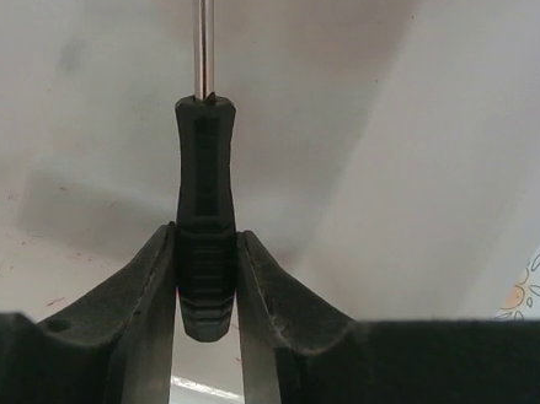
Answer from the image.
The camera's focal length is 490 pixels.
How far away from the fingertips is the screwdriver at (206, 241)? No need to be exact. -> 2 centimeters
